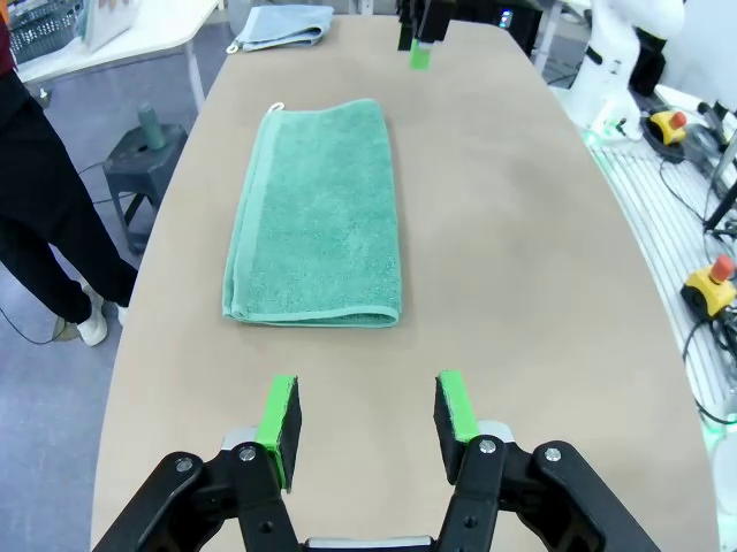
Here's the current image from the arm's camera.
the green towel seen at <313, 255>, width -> roughly 17.9 centimetres
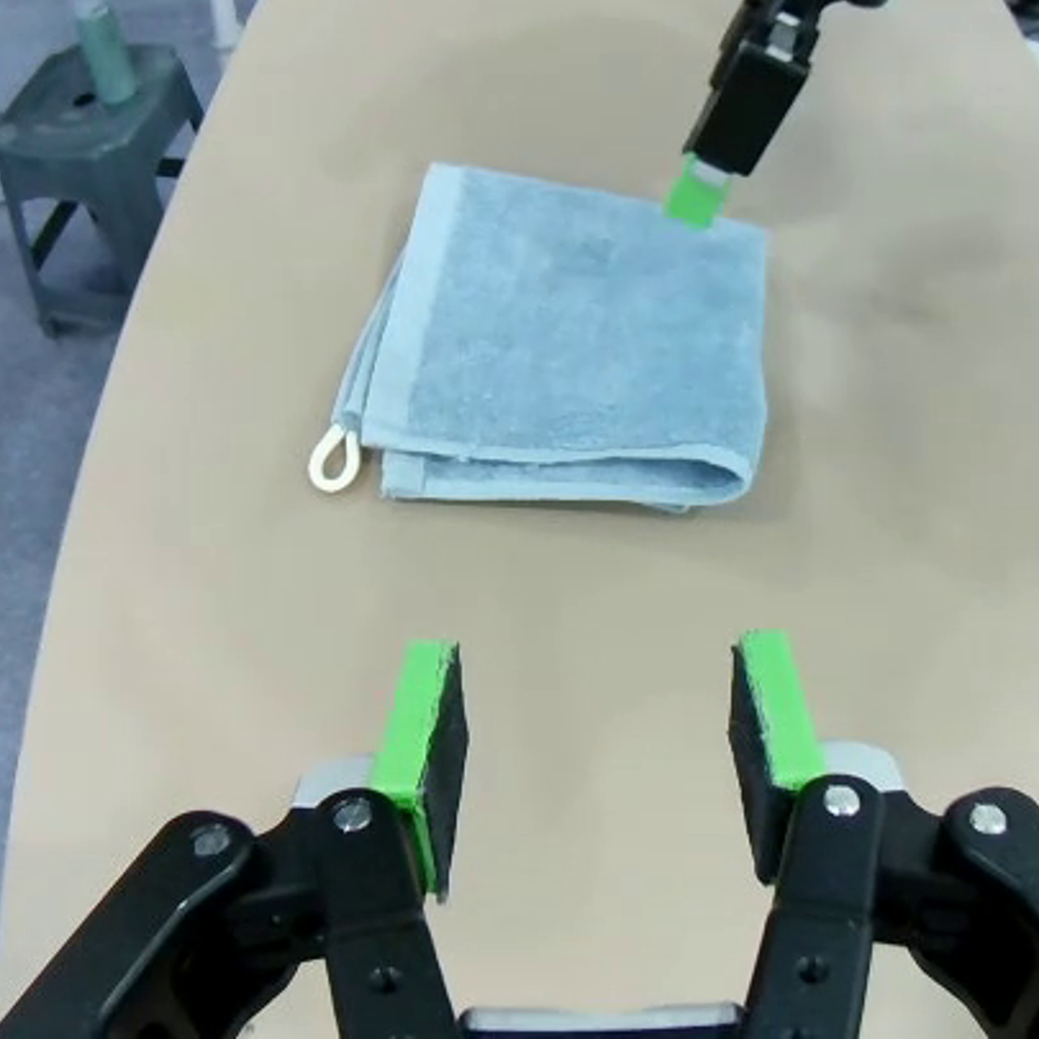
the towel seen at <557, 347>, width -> roughly 19.4 centimetres
